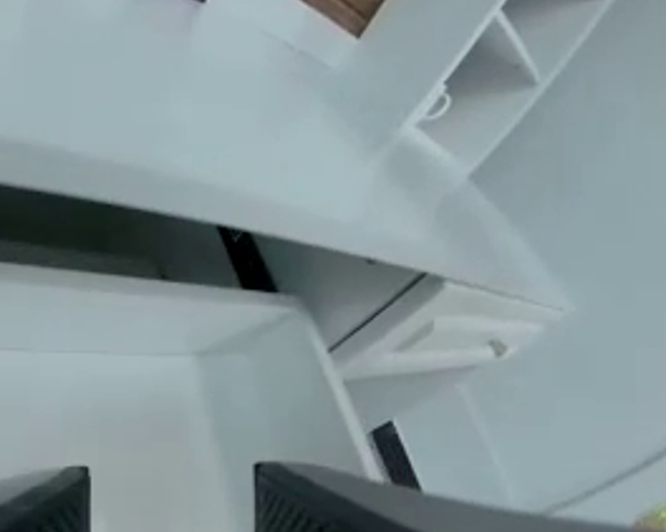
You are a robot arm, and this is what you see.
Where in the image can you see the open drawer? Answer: 79,404
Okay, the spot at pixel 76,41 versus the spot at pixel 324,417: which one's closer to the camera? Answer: the spot at pixel 76,41
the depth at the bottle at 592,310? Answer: I can't see the bottle here.
